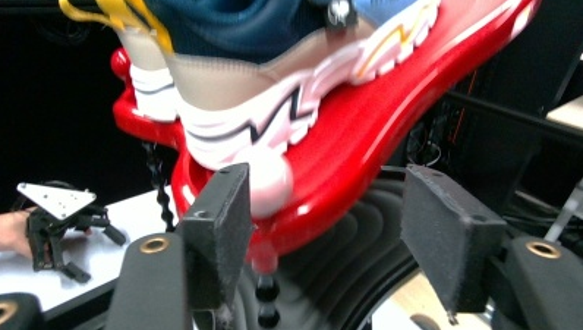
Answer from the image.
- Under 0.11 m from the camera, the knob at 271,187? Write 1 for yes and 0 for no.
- 0
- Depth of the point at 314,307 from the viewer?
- 0.323 m.
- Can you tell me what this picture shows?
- Two dark gripper jaws are in front of a big glossy object with what look like chunky sneakers on it, with a small black and white device off to the left.
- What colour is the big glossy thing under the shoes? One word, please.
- Red
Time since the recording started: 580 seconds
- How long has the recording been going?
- 580 seconds
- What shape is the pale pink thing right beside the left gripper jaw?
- Round, like a ball
